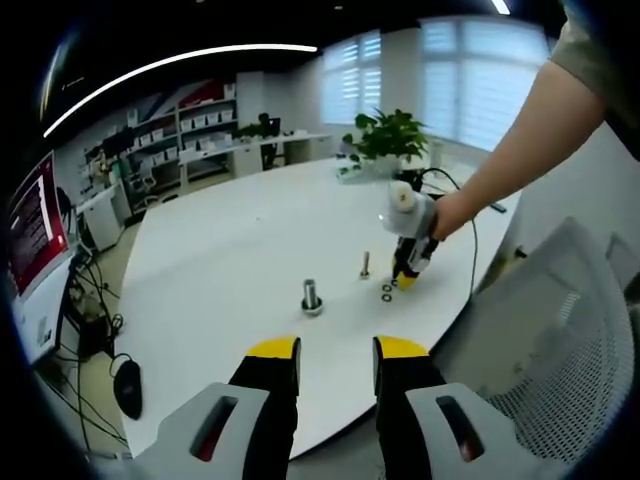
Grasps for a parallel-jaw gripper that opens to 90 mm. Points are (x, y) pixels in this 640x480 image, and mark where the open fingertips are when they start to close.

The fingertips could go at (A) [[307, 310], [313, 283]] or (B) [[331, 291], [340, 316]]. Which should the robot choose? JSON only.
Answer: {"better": "A", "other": "misses"}

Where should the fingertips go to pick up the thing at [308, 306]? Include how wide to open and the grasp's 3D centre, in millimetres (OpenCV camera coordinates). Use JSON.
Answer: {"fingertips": [[295, 288], [324, 306]], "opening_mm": 63, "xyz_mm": [-40, 87, 335]}

